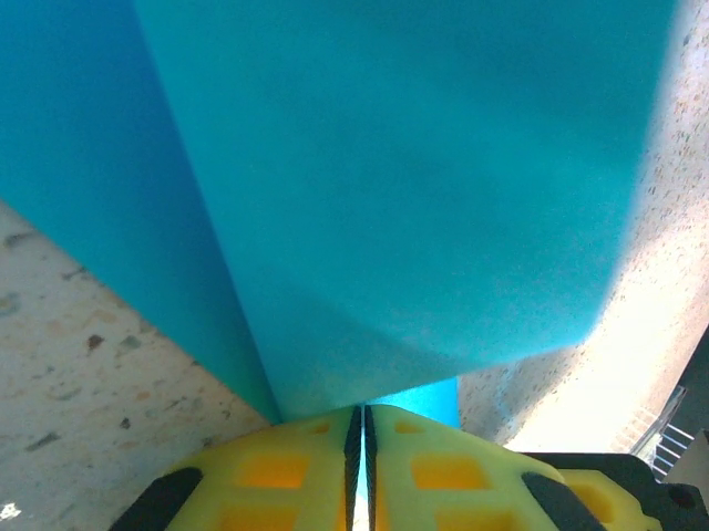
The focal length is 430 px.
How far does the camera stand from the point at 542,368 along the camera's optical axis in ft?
0.532

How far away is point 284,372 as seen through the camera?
0.075 meters

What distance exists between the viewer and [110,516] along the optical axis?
0.208 feet

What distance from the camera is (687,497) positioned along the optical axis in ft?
0.369

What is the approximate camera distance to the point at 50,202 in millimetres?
44

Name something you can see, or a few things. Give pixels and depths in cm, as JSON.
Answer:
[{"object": "paper", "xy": [399, 188], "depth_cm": 7.5}]

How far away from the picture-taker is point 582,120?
108 millimetres

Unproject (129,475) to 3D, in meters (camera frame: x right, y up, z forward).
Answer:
(-0.033, -0.031, 0.063)

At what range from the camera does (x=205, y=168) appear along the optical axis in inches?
2.13

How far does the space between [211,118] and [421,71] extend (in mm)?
36

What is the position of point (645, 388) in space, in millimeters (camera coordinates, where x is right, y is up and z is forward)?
(240, -102, 351)

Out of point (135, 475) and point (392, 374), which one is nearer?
point (135, 475)

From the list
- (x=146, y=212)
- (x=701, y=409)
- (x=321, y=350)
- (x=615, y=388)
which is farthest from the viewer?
(x=701, y=409)

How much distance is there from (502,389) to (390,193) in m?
0.099

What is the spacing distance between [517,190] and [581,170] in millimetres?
32

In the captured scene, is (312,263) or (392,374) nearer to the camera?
(312,263)

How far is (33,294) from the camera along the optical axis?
0.046 metres

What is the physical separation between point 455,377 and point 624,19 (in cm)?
9.8
